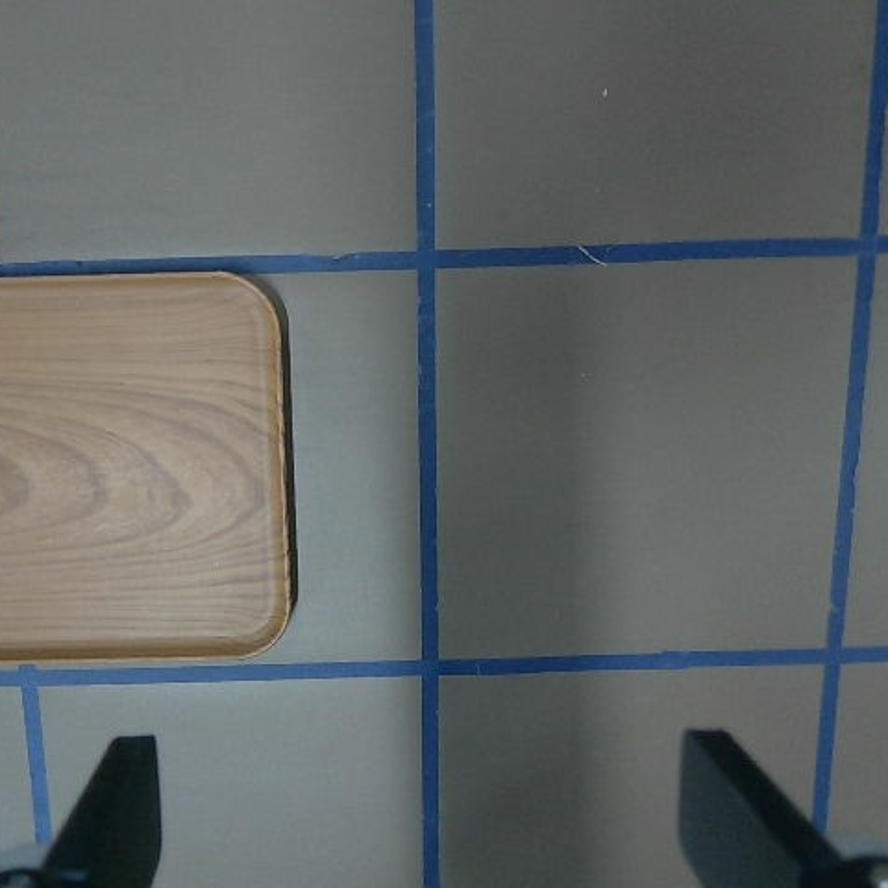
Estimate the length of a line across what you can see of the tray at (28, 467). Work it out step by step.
Real span ≈ 22.4 cm
Edges: (15, 280), (23, 659)
Span in the image = sqrt((23 - 15)^2 + (659 - 280)^2) = 379 px
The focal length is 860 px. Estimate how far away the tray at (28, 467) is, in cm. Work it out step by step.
Distance = focal length * real span / span in the image = 860 * 22.4 / 379 = 50.8 cm
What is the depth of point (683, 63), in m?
0.452
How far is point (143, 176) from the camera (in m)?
0.463
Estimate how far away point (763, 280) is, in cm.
47.2
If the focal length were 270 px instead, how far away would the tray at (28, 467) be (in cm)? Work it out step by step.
Distance = focal length * real span / span in the image = 270 * 22.4 / 379 = 16.0 cm
